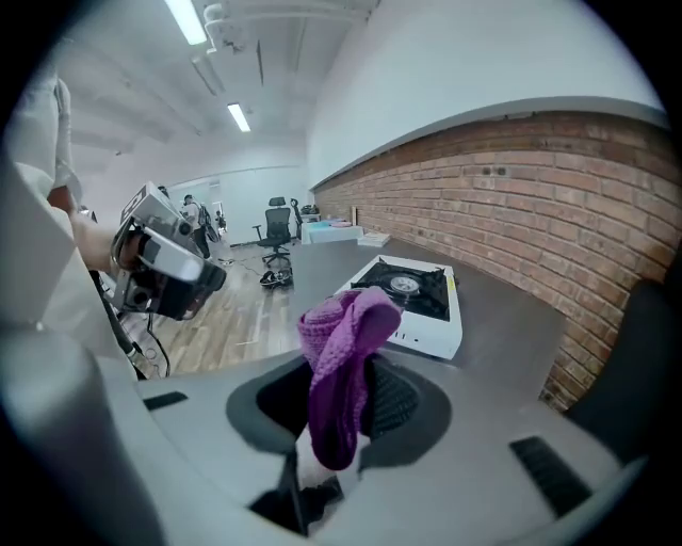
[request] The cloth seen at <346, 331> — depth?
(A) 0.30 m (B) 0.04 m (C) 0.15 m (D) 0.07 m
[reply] D
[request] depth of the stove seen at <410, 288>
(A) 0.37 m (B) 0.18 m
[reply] A
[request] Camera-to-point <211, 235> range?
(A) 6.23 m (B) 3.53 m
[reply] B
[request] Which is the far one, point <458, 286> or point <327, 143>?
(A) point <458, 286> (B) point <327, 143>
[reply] B
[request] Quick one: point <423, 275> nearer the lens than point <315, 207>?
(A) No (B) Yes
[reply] B
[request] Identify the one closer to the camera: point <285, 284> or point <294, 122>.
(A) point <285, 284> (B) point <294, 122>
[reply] A
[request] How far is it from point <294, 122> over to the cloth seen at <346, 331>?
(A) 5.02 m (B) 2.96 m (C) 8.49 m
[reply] A
